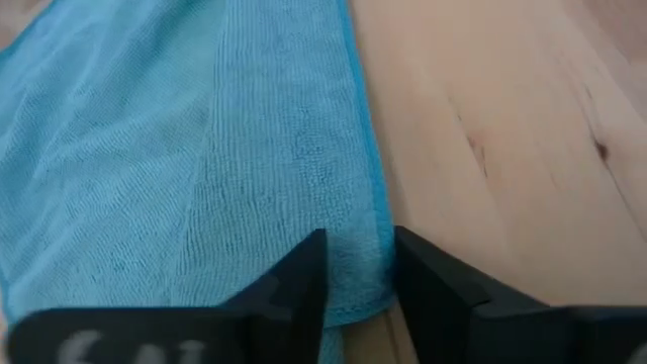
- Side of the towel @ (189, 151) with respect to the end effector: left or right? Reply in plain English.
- To reach the towel, the hand has to go left.
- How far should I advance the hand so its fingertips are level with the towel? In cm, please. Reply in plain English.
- The remaining forward travel before the fingers are even with the towel is 5.4 cm.
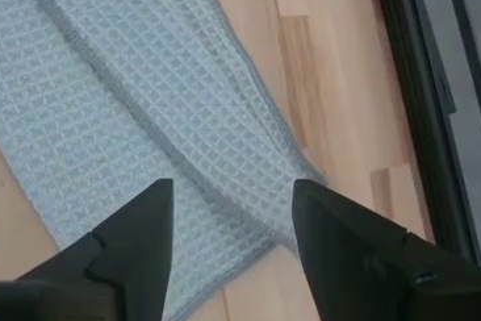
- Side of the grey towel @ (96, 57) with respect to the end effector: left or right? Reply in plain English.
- To reach the grey towel, the hand has to go left.
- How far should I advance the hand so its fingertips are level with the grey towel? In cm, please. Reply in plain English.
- The remaining forward travel before the fingers are even with the grey towel is 14.1 cm.
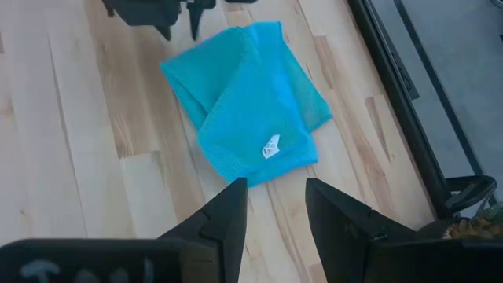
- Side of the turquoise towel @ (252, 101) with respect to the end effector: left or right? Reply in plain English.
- To reach the turquoise towel, the hand has to go left.
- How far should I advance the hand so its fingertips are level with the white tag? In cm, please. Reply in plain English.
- The remaining forward travel before the fingers are even with the white tag is 20.2 cm.
